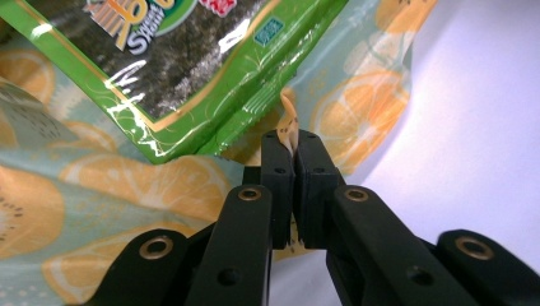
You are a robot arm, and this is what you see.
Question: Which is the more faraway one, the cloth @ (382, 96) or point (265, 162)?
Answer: The more distant is the cloth @ (382, 96).

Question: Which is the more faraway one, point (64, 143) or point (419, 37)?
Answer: The more distant is point (419, 37).

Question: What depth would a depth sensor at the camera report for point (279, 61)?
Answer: Maybe 111 millimetres.

